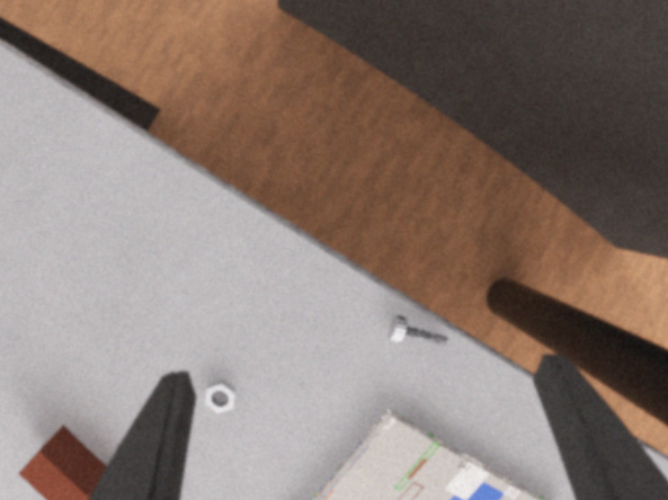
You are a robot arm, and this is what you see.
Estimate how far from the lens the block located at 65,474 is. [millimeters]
242
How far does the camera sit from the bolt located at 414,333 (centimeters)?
27.5
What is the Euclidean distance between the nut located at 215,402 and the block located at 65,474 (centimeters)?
10.3
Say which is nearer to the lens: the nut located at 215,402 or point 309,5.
nut located at 215,402
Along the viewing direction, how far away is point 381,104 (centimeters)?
101.8
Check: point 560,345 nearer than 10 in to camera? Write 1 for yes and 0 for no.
0
